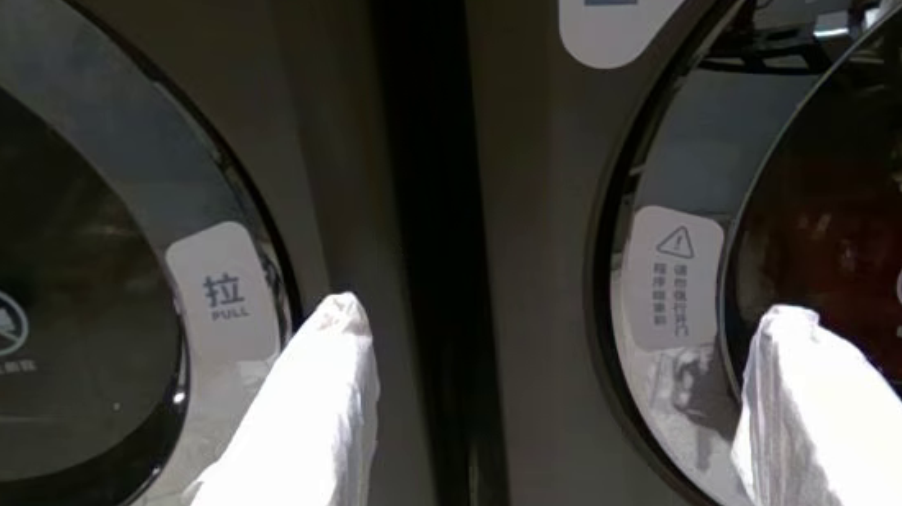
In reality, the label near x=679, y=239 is 6 cm wide.
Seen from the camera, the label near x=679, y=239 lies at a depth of 63 cm.
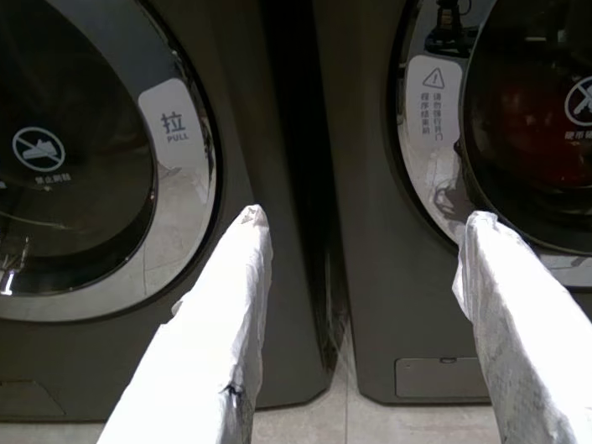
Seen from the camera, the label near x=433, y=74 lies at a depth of 54 cm.
